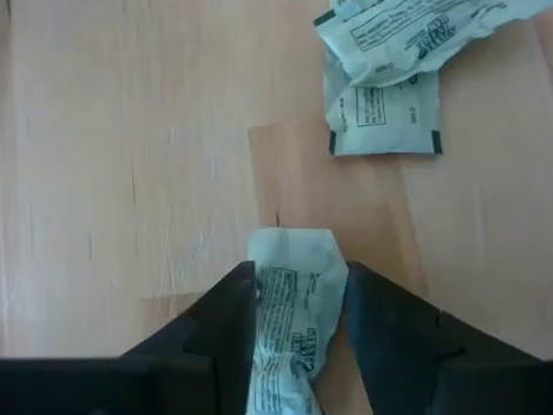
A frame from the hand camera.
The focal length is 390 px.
What is the depth value of the wooden worktop seen at (121, 173), in cm? Round it. Just the number.
13
Identify whichever of pixel (124, 98) and pixel (420, 49) lies farther from the camera.
pixel (124, 98)
Check: pixel (362, 49) nearer than 6.3 centimetres to camera?
No.
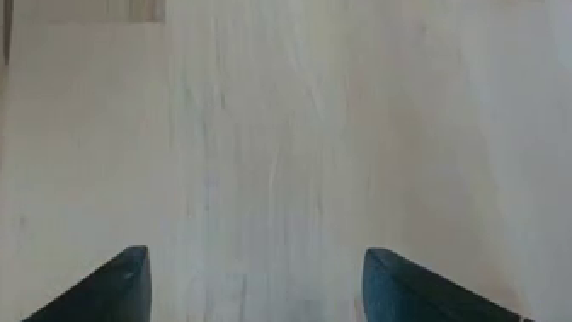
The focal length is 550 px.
What is the depth value of pixel (428, 14), in cm? Round it. Just the number.
18
Identify whichever of pixel (482, 79) and pixel (310, 273) lies farther from the camera.
pixel (482, 79)
Check: pixel (344, 97) nearer than 20 centimetres to camera?
Yes.
